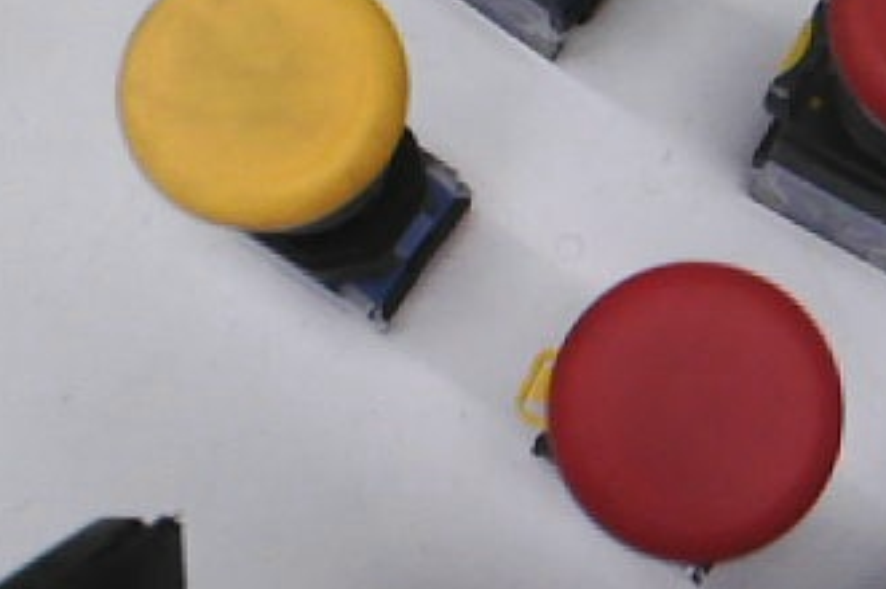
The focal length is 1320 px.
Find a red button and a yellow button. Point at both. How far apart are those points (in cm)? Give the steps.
Red button: at (697, 394), depth ≈ 16.9 cm
Yellow button: at (263, 84), depth ≈ 17.5 cm
Offset across the image ≈ 7.0 cm
Depth offset = 17.5 − 16.9 = 0.6 cm
Distance = √(offset across the image² + depth offset²) = √(7.0² + 0.6²) = 7.0 cm
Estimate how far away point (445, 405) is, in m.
0.24
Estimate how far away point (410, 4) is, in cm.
25.9
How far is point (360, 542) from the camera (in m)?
0.24
